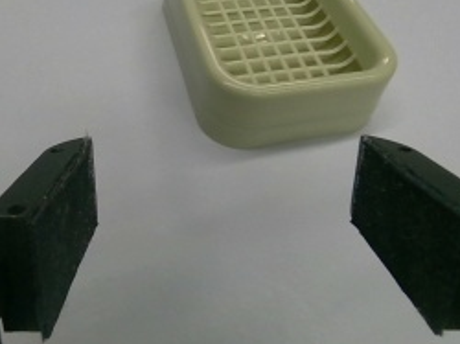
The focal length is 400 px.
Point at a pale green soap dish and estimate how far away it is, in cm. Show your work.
Location: (286, 52)
Opposite edges: (178, 51), (371, 20)
Size in pixels = √((371 - 178)² + (51 - 20)²) = 195 px
True size ≈ 9.0 cm
Distance from the camera = focal length · true size / size in pixels = 400 · 9.0 / 195 = 18.5 cm
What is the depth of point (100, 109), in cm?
18.6
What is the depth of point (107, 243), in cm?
14.7
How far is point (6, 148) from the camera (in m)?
0.17
